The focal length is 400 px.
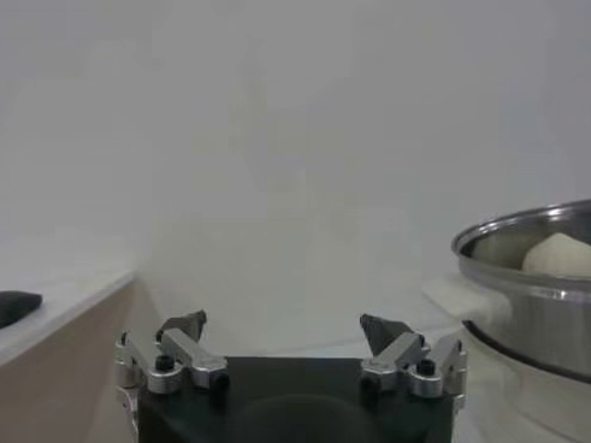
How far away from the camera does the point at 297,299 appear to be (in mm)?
719

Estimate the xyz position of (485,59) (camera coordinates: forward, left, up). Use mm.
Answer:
(652, -303, 259)

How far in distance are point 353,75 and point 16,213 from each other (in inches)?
25.09

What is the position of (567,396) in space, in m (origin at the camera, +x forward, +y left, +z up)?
(0.299, -0.197, -0.127)

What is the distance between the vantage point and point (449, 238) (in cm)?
70.6

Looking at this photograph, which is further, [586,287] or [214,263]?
[214,263]

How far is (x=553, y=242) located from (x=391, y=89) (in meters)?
0.343

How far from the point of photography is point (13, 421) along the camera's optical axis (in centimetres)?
76.0

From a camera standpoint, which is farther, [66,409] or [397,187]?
[66,409]

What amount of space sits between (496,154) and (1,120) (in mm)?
841

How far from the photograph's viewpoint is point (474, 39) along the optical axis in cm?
64.7

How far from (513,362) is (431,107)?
0.455m

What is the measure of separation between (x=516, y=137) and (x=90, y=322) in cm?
81.8

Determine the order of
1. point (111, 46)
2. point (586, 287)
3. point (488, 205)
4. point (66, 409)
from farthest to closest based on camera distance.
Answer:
point (66, 409) > point (488, 205) > point (111, 46) > point (586, 287)

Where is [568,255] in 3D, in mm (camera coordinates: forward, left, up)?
(424, -280, -35)

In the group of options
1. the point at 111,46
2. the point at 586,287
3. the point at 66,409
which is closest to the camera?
the point at 586,287

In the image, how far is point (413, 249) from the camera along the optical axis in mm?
708

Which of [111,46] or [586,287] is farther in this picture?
[111,46]

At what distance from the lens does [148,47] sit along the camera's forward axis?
24.94 inches

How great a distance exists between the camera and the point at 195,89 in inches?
25.54

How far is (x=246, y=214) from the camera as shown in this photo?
689 mm

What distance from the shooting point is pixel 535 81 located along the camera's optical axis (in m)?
0.657

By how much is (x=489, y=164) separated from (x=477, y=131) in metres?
0.058
